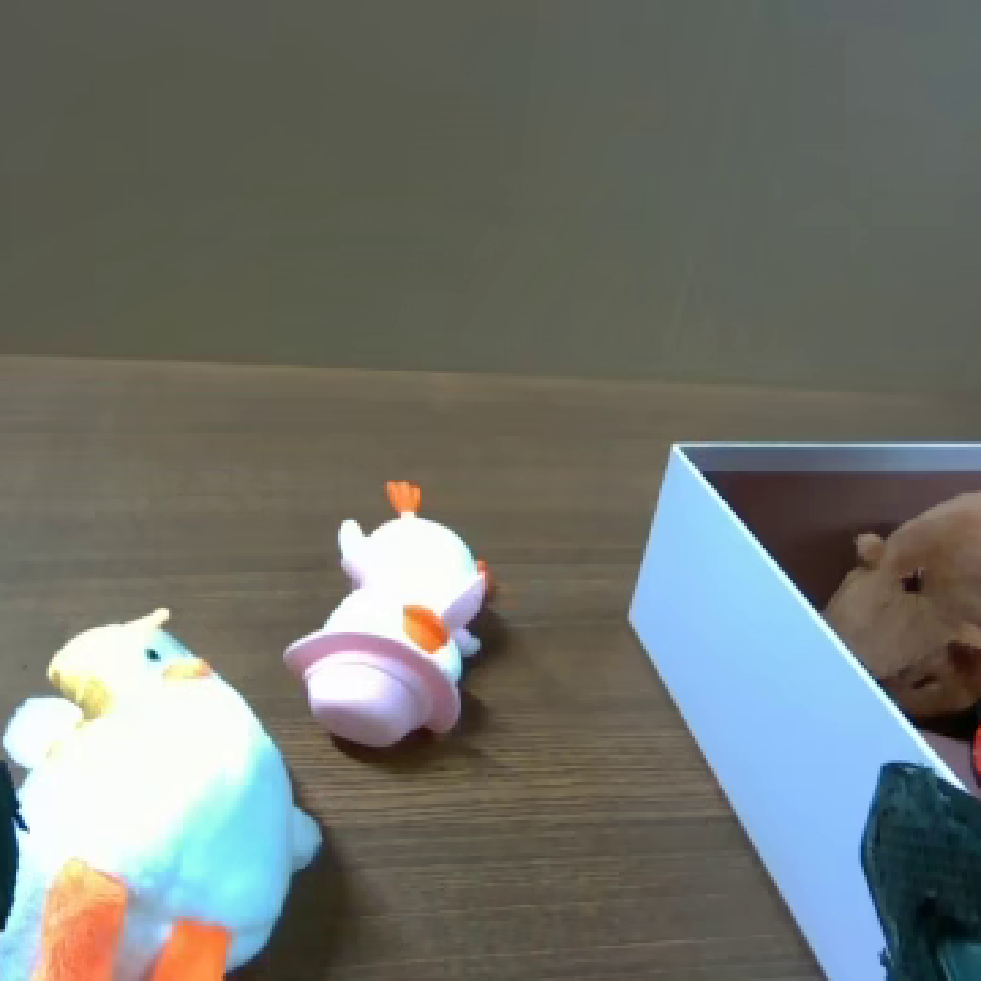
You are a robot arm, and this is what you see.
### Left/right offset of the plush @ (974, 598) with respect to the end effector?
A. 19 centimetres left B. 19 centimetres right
B. 19 centimetres right

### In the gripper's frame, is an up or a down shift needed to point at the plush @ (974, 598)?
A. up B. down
B. down

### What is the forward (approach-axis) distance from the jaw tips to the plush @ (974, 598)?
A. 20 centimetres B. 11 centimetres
A. 20 centimetres

